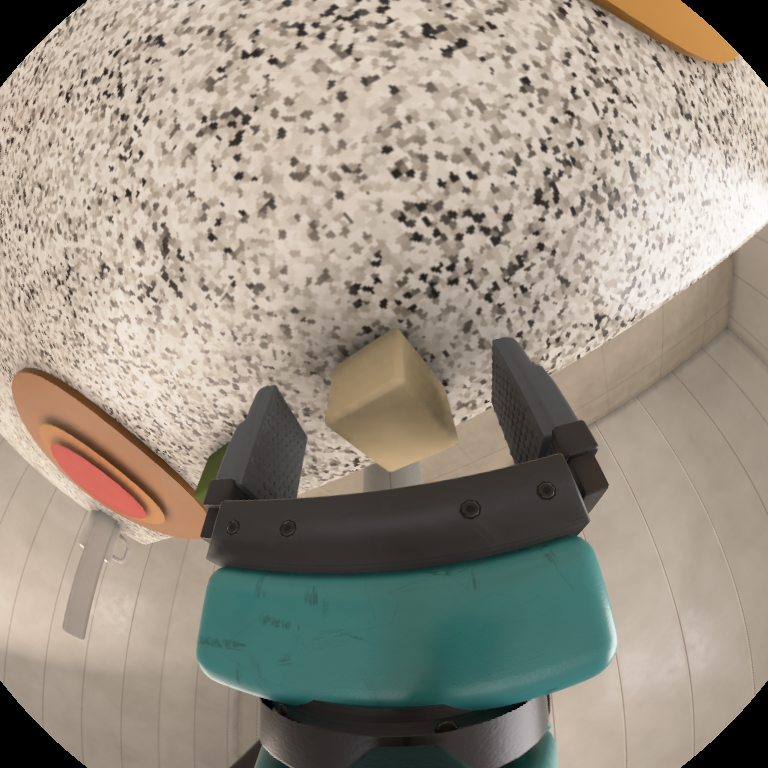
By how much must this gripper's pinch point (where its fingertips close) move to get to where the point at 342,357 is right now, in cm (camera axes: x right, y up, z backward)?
(-2.3, 1.8, -1.2)

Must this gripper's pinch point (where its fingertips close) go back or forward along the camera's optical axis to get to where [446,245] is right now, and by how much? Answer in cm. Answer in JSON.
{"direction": "back", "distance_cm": 2.3}

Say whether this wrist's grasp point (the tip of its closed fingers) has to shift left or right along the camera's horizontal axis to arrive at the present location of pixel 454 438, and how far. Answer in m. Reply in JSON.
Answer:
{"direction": "right", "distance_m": 0.029}

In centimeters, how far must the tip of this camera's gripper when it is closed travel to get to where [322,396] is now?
4.6

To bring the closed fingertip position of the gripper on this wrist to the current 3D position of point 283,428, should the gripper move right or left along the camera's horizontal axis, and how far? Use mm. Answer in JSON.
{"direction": "left", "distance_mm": 47}

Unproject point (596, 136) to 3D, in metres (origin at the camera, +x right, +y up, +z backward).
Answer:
(0.092, 0.107, -0.069)

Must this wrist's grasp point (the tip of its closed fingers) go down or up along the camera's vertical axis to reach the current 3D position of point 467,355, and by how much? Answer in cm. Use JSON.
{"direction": "up", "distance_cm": 1.9}

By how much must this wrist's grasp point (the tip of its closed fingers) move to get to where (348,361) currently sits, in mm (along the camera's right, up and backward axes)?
(-19, 15, -7)

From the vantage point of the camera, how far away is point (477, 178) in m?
0.090

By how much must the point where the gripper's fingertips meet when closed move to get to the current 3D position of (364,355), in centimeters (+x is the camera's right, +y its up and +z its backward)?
(-1.1, 1.8, 0.0)

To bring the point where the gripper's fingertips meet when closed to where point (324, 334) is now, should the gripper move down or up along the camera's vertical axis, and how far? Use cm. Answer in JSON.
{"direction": "up", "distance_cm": 2.8}

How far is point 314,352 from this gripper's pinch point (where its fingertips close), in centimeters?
4.3

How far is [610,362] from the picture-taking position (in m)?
1.047

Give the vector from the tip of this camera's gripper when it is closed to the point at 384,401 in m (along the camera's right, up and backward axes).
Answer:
(-0.002, -0.002, 0.023)

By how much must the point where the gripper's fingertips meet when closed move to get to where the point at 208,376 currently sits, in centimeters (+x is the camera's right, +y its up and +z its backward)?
(-10.4, 0.9, -1.7)

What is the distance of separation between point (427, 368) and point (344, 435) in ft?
0.169

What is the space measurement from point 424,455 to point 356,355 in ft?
0.185

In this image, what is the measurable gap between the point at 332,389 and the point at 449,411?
0.056 meters

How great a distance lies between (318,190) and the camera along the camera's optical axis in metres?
0.093

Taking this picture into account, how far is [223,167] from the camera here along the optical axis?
81 millimetres
